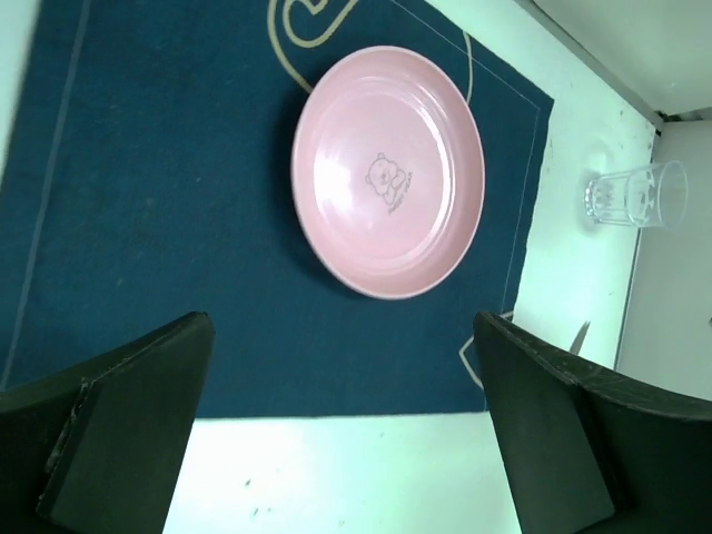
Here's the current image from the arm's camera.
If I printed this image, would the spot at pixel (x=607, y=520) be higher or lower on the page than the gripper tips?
lower
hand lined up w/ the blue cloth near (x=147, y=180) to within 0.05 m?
no
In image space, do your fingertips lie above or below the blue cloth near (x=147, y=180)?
below
